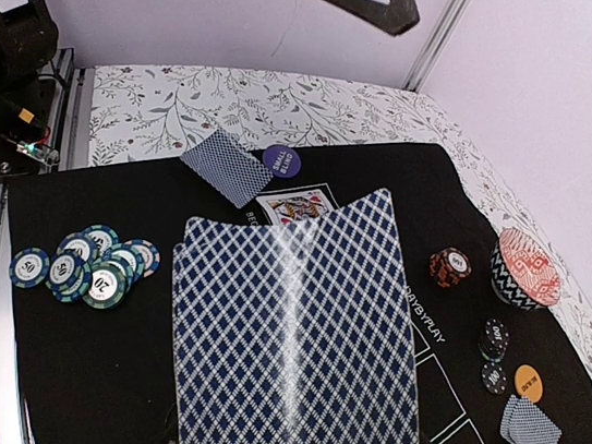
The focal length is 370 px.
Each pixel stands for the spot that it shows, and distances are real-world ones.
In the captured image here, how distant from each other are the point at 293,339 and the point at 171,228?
280mm

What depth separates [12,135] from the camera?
1.063 feet

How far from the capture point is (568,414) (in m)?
0.330

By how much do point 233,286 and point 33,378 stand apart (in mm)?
233

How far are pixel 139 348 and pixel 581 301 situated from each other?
652 millimetres

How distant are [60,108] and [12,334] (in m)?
0.310

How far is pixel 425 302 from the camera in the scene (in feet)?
1.238

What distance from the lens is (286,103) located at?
55.4 cm

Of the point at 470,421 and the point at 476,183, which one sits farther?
the point at 476,183

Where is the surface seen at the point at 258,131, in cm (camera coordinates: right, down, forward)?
(-4.9, -12.1, 48.4)

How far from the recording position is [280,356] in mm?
77

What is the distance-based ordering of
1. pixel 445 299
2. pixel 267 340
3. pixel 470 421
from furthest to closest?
1. pixel 445 299
2. pixel 470 421
3. pixel 267 340

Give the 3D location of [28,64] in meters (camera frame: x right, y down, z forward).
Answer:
(-0.261, -0.157, 0.277)

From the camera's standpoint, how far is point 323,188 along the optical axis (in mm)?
440

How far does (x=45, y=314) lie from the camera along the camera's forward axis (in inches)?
9.42

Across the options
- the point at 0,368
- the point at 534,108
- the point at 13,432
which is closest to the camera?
the point at 13,432

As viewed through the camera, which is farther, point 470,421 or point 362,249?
point 470,421

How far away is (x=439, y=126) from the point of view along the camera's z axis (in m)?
0.702

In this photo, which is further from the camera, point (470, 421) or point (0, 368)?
point (470, 421)

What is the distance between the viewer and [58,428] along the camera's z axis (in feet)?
0.629

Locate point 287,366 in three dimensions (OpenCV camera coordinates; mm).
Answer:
(-2, 31, 76)

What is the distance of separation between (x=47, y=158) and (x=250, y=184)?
0.223m

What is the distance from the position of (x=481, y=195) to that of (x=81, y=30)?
28.37 inches
